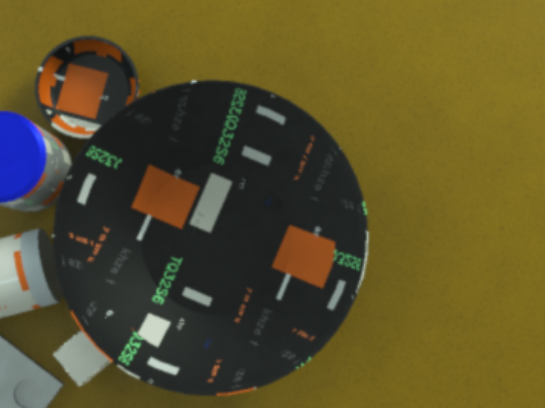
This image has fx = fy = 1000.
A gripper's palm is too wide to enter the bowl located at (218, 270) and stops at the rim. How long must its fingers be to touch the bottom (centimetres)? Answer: 8 cm
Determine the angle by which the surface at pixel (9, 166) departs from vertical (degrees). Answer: 90 deg
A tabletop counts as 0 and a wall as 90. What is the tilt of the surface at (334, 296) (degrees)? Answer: 55 deg
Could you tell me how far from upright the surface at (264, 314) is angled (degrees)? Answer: 51 deg
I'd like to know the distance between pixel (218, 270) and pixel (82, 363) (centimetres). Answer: 14 cm
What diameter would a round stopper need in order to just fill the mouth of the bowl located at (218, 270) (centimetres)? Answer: 25 cm
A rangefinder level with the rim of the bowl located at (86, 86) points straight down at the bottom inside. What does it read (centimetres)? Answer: 2 cm
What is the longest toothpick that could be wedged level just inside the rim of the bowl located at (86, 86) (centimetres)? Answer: 9 cm
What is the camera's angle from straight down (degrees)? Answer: 4 deg
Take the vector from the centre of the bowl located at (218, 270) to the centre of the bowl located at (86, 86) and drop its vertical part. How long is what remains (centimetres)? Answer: 18 cm
